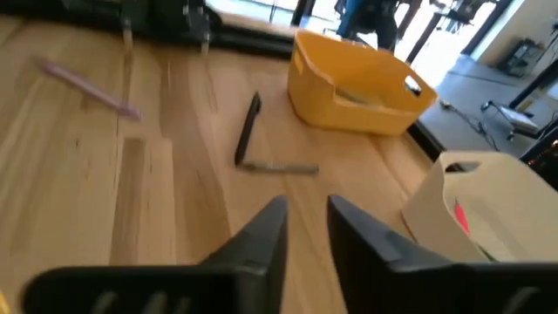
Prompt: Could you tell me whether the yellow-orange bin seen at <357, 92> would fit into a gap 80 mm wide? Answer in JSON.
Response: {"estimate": false}

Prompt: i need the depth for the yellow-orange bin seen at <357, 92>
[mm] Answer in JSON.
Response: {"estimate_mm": 492}

